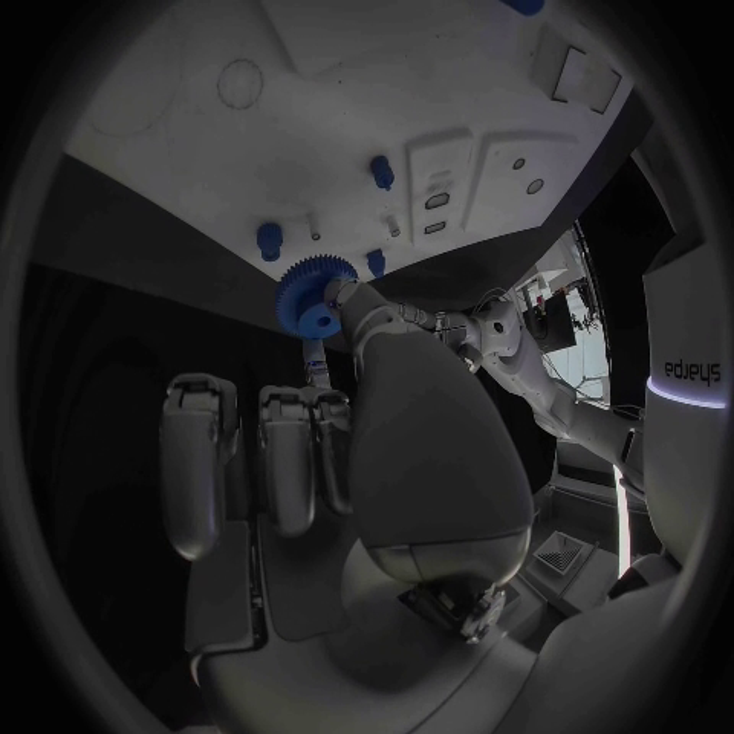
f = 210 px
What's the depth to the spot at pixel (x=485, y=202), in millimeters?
Roughly 169 mm.
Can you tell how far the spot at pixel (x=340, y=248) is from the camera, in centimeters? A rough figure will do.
Maybe 21 cm.
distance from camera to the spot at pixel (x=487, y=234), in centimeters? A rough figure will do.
It's 23 cm away.
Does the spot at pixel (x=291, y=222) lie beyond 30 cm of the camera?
No.
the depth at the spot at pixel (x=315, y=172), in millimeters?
Depth: 117 mm.
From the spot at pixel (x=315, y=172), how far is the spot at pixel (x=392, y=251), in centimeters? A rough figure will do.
Estimated: 14 cm.
